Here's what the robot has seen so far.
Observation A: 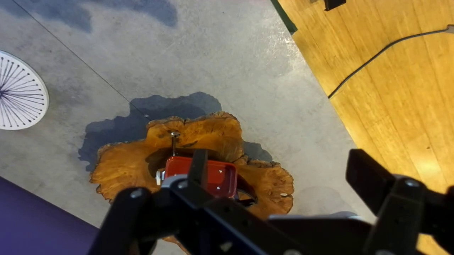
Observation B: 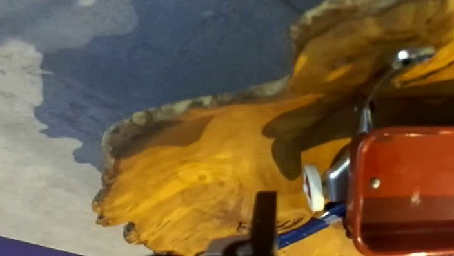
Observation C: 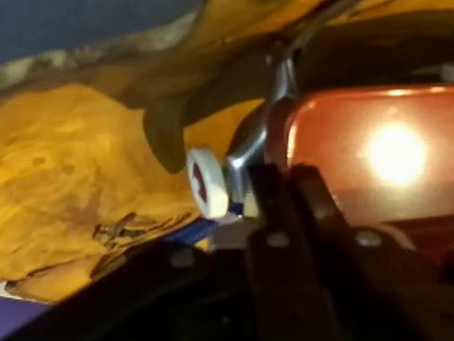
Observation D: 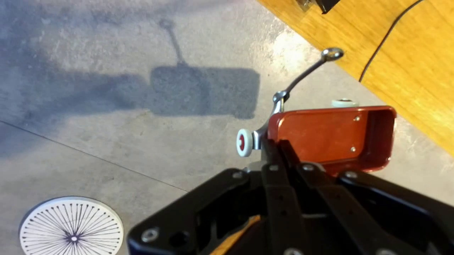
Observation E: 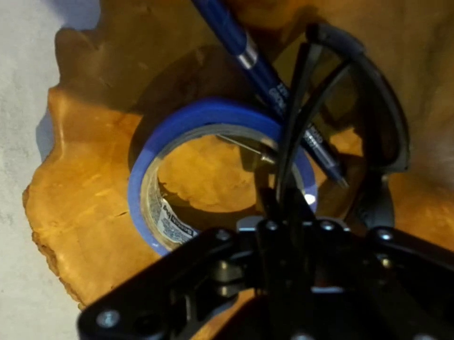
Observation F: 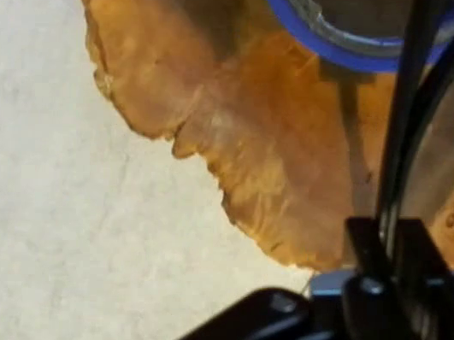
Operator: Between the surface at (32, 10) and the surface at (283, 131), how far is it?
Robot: approximately 13.0 cm
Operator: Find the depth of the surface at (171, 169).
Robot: approximately 29.6 cm
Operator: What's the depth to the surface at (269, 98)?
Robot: approximately 24.2 cm
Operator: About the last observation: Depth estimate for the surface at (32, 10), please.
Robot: approximately 28.9 cm
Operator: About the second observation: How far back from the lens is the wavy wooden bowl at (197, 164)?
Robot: approximately 19.8 cm
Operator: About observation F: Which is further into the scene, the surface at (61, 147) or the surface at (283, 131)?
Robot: the surface at (61, 147)
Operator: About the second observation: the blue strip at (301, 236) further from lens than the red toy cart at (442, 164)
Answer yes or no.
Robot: yes
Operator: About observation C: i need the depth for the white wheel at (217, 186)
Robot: approximately 18.7 cm
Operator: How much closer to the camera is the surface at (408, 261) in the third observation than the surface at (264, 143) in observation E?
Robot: 3.5 cm
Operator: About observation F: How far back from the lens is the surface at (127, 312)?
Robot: approximately 32.4 cm
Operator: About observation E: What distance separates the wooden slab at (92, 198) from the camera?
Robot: approximately 18.4 cm
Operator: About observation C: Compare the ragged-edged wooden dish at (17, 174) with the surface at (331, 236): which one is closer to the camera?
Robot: the surface at (331, 236)
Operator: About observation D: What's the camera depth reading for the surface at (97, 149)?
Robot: approximately 27.5 cm
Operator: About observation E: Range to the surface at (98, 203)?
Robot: approximately 18.5 cm
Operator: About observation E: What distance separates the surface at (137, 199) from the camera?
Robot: approximately 17.0 cm
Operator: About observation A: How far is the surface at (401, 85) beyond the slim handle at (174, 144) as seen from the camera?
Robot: approximately 97.0 cm
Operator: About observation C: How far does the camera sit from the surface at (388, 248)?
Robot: approximately 12.9 cm
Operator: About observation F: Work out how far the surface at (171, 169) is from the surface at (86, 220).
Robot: approximately 5.3 cm
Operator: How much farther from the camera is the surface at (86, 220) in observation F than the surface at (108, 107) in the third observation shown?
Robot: 13.5 cm
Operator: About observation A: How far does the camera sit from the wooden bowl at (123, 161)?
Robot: approximately 35.7 cm
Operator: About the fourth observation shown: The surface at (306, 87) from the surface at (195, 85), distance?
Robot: approximately 13.0 cm
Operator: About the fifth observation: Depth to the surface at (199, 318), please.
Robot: approximately 11.0 cm
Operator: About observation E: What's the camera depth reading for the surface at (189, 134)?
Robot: approximately 15.6 cm
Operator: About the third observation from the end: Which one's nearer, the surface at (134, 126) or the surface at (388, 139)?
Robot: the surface at (388, 139)
